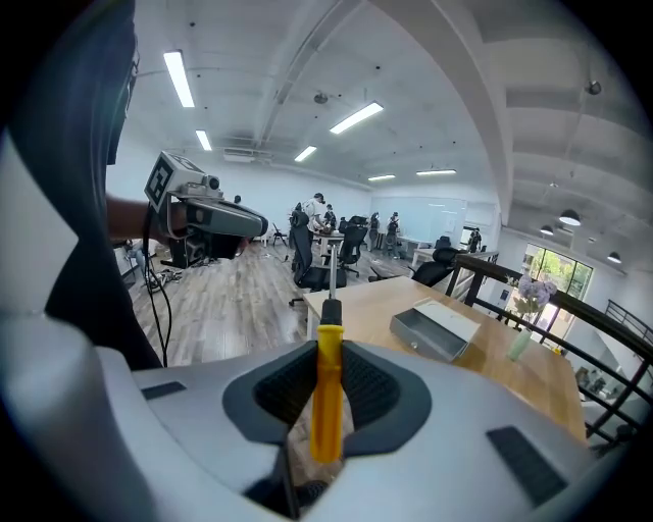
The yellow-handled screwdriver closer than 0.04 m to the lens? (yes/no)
no
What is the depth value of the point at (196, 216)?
0.15 m, roughly.
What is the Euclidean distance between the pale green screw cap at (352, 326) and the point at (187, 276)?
I don't see a pale green screw cap.
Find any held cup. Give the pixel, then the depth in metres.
I can't tell, because I don't see any held cup.
